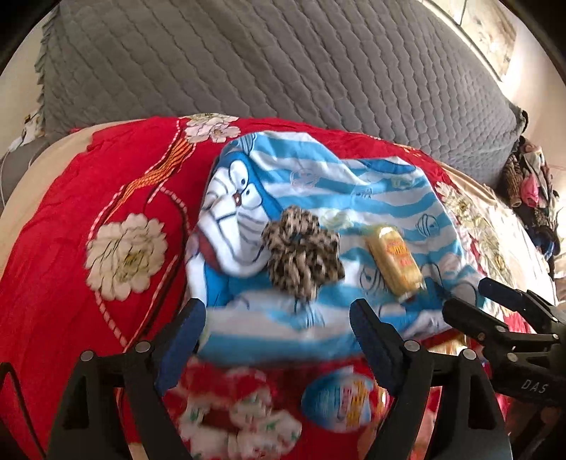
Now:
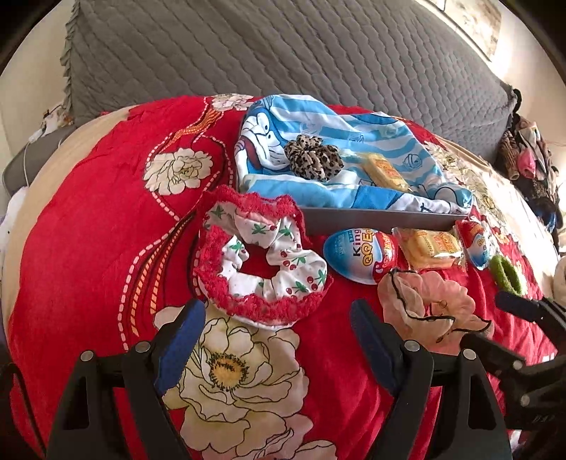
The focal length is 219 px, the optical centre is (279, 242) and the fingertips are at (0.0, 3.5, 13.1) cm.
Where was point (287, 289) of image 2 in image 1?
[254, 449]
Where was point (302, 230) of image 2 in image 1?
[274, 391]
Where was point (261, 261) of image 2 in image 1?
[224, 419]
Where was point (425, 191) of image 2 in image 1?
[439, 278]
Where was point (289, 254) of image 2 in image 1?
[255, 420]
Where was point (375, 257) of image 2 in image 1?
[362, 421]
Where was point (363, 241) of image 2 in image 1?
[351, 408]
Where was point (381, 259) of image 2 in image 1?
[369, 420]
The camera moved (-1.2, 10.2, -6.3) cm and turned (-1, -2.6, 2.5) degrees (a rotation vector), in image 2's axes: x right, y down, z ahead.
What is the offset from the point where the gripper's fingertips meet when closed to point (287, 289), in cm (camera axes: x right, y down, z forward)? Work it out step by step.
Match in image 1: (254, 449)
Lens distortion: too large to triangulate
Estimated depth ≈ 16.1 cm
Right of the camera = (x - centre x) * depth / focal length = (287 - 279) * 16.1 / 219 = 0.6 cm
Down from the camera = (y - centre y) * depth / focal length = (289 - 242) * 16.1 / 219 = 3.5 cm
Offset = (right, down, depth) - fingertips = (0.6, 3.5, 16.1) - (0.0, 3.5, 13.1) = (0.6, 0.0, 3.0) cm
Is that point where the fingertips would close? no
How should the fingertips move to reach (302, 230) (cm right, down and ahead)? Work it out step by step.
Match in image 1: (274, 391)
Lens distortion: too large to triangulate
Estimated depth ≈ 17.7 cm
Right of the camera = (x - centre x) * depth / focal length = (302 - 279) * 17.7 / 219 = 1.9 cm
Down from the camera = (y - centre y) * depth / focal length = (230 - 242) * 17.7 / 219 = -1.0 cm
Offset = (right, down, depth) - fingertips = (1.9, -1.0, 17.7) - (0.0, 3.5, 13.1) = (1.9, -4.5, 4.6) cm
Is that point where the fingertips would close? no
